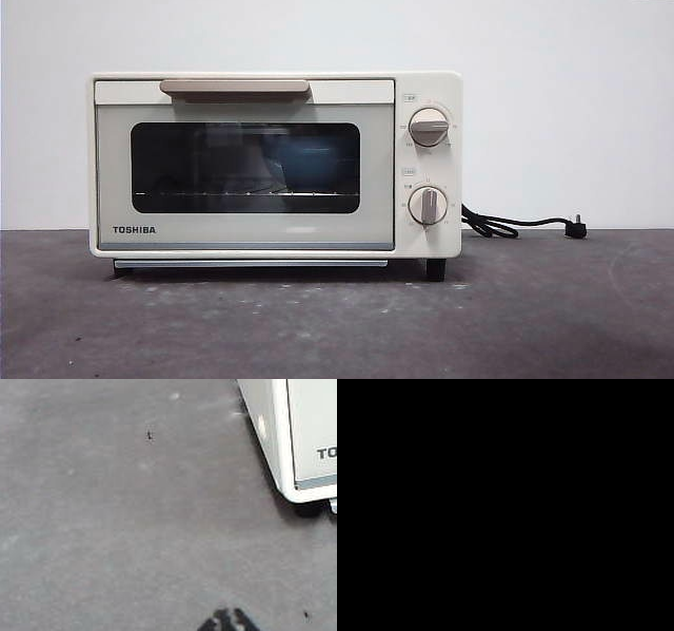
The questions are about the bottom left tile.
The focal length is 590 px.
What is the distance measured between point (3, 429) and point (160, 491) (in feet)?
0.705

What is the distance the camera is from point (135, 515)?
0.401m

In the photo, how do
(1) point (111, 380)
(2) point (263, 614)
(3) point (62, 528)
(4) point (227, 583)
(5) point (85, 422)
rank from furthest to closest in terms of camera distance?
1. (1) point (111, 380)
2. (5) point (85, 422)
3. (3) point (62, 528)
4. (4) point (227, 583)
5. (2) point (263, 614)

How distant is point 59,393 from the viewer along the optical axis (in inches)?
24.48

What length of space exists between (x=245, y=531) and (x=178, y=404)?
8.57 inches

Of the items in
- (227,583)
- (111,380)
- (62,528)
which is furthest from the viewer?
(111,380)

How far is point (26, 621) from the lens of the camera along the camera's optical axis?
33.1 centimetres

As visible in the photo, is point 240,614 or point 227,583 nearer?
point 240,614

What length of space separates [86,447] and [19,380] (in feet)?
0.706

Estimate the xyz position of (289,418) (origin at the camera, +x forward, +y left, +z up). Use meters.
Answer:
(0.307, -0.063, 0.045)

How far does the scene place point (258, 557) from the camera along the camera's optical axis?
0.338 metres

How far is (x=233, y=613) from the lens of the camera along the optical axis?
0.980 ft

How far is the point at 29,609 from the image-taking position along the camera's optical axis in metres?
0.338

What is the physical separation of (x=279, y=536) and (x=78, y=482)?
6.81 inches

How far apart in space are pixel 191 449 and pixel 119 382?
0.188 m

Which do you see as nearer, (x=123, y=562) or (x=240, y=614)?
(x=240, y=614)

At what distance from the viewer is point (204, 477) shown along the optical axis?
42.6 cm

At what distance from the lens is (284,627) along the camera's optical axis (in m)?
0.288

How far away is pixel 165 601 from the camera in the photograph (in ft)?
1.055

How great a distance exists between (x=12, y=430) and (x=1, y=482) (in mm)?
100

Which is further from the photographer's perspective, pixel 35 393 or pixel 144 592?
pixel 35 393

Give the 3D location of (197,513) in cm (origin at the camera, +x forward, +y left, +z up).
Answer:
(38.9, -1.9, -0.5)

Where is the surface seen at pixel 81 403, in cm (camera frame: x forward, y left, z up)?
(59.0, 8.4, 9.9)
